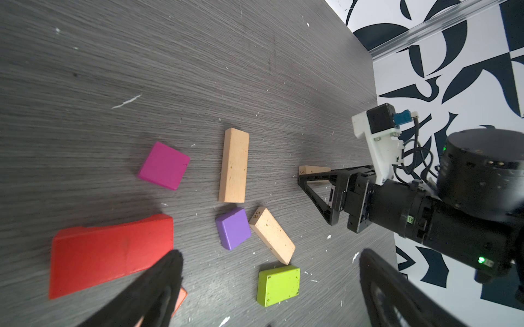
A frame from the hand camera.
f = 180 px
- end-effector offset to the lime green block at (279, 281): 1 cm right, then 14 cm down, then 7 cm forward
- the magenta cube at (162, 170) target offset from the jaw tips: 9 cm left, then 1 cm up, then 7 cm forward
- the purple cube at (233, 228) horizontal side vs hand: left
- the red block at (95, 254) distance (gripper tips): 10 cm
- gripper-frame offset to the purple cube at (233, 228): 3 cm left, then 6 cm down, then 8 cm forward
